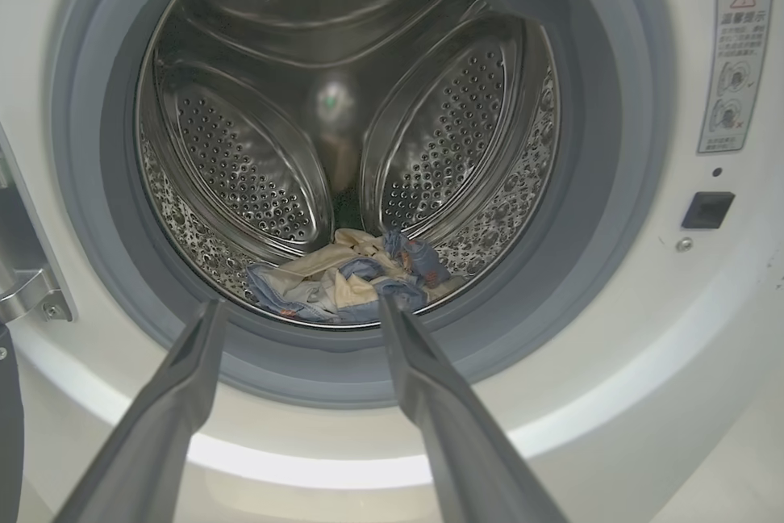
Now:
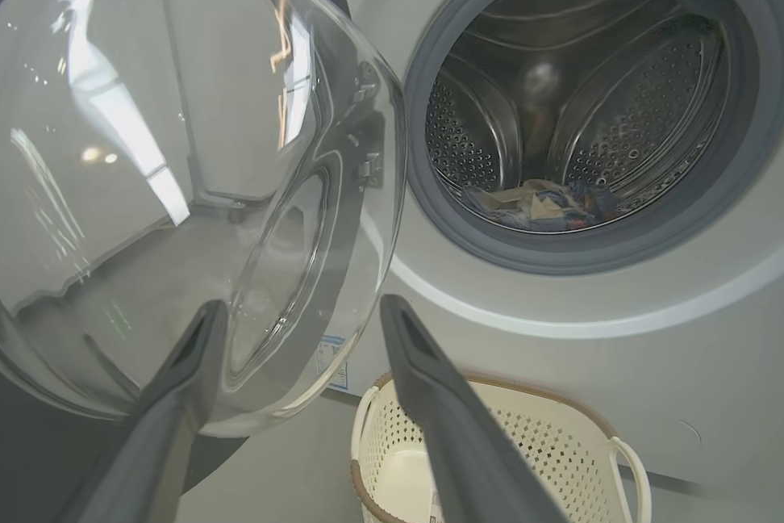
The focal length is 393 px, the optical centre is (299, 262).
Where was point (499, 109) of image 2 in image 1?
[292, 141]
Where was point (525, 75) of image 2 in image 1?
[316, 98]
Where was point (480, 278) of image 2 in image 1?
[275, 418]
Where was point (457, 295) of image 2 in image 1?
[249, 446]
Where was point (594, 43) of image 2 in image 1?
[387, 54]
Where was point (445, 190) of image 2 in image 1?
[186, 315]
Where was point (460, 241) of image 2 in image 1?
[233, 378]
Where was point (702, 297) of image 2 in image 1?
[555, 414]
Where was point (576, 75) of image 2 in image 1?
[373, 95]
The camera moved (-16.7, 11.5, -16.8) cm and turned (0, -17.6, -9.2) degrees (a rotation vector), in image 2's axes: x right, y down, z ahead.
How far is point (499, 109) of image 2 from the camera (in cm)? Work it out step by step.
Same point in image 1: (292, 141)
Lens distortion: small
Corrected for the turn = (292, 141) rotated by (0, 17.6, 9.2) degrees = (436, 145)
Disparity in x = 436 - 499 = -63 px
Pixels from centre = 436 - 299 = 137 px
Depth = (focal length * move right - pixels from centre * move ahead) / disparity = (393 * (-16.7) - 137 * (-16.8)) / (-63) = (-6563.1 - (-2301.6)) / (-63) = -4261.5 / (-63) = 67.6 cm
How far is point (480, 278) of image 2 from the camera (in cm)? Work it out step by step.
Same point in image 1: (275, 418)
Lens distortion: small
Corrected for the turn = (275, 418) rotated by (0, 17.6, 9.2) degrees = (372, 425)
Disparity in y = 425 - 278 = 147 px
Pixels from centre = 425 - 262 = 163 px
Depth = (focal length * move down - pixels from centre * move ahead) / disparity = (393 * 11.5 - 163 * (-16.8)) / 147 = (4519.5 - (-2738.4)) / 147 = 7257.9 / 147 = 49.4 cm
